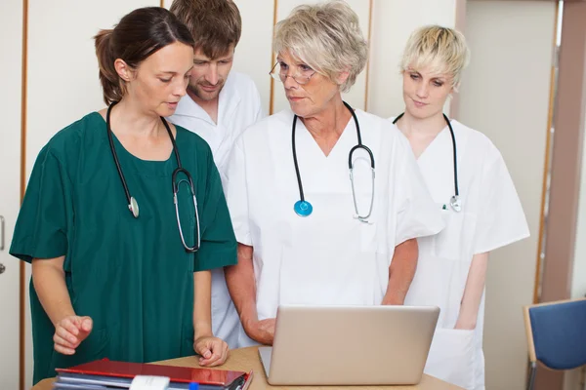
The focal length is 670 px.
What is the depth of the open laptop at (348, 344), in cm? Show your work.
Endpoints: (259, 348), (430, 347)
Actual span ≈ 36.7 cm
Apparent span = √((430 − 259)² + (348 − 347)²) = 171 px
Distance = focal length × actual span ÷ apparent span = 670 × 36.7 ÷ 171 = 143.8 cm
